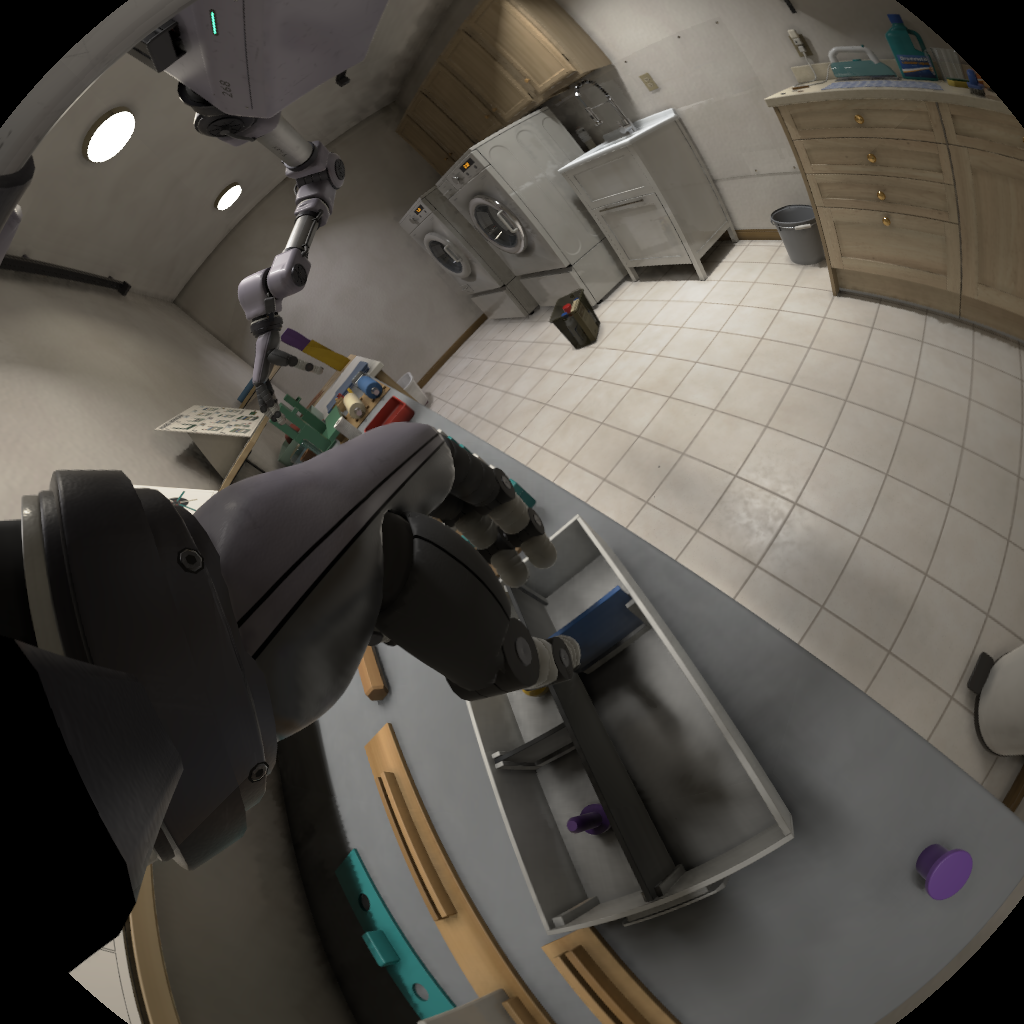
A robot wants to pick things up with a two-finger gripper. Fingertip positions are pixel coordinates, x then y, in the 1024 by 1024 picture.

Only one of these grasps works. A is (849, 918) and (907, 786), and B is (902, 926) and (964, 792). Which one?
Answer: B

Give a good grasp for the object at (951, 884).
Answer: [[900, 899], [964, 821]]

